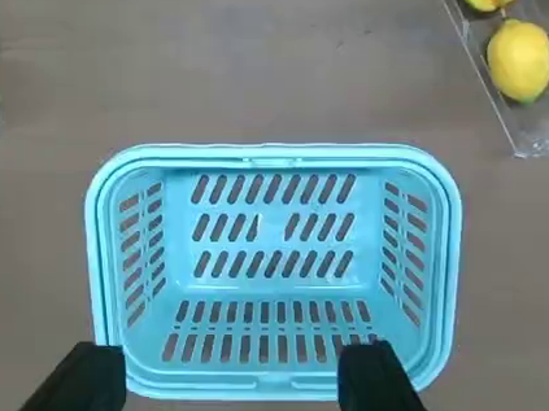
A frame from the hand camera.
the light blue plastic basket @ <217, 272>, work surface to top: 182 mm
